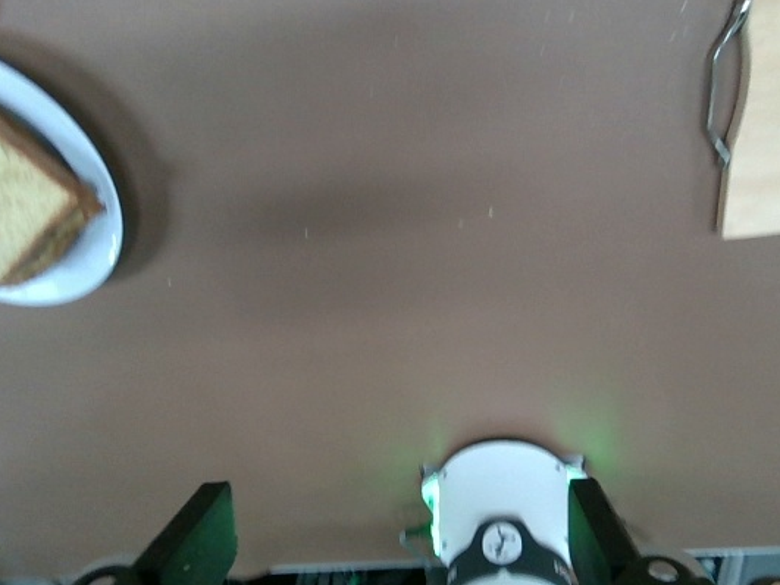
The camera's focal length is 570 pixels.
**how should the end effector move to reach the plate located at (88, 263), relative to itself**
Along the gripper's own axes, the plate is offset from the fingertips by 28.2 centimetres left, 3.8 centimetres up and 32.1 centimetres forward.

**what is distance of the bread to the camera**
In camera coordinates, the bread has a depth of 40.7 centimetres.

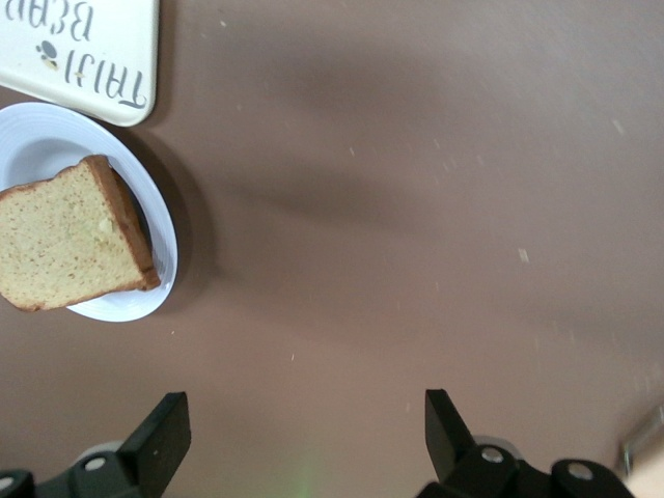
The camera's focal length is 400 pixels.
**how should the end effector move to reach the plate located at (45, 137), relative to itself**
Along the gripper's own axes, the plate located at (45, 137) is offset from the fingertips by 24.7 centimetres left, 13.8 centimetres up and 21.3 centimetres forward.

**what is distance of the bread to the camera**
In camera coordinates, the bread has a depth of 34.7 centimetres.

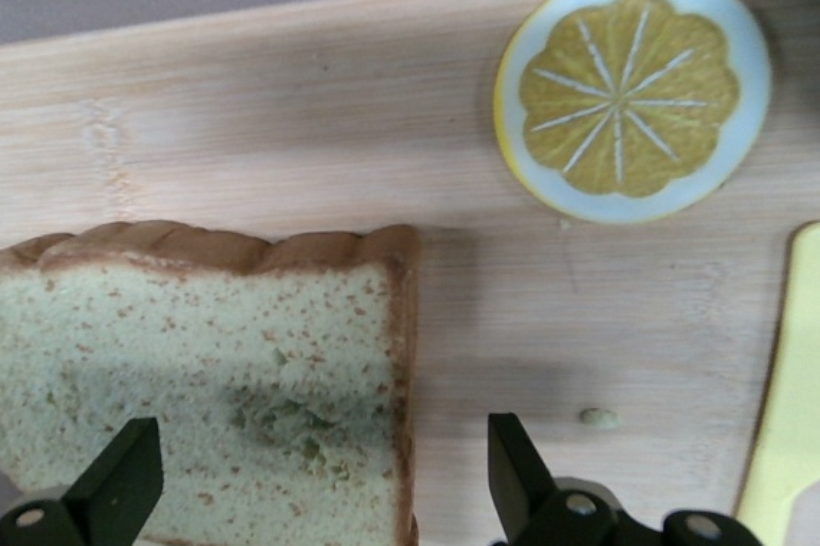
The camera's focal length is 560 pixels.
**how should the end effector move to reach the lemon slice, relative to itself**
Along the gripper's own axes, the lemon slice is offset from the fingertips by 7.1 centimetres right, 9.6 centimetres up and 3.1 centimetres back.

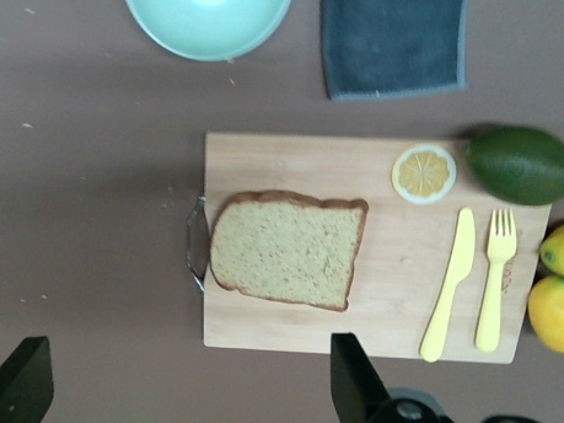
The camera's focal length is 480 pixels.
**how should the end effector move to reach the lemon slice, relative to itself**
Along the gripper's own axes, the lemon slice is offset from the fingertips by 20.0 centimetres right, 2.4 centimetres up and 27.9 centimetres forward.

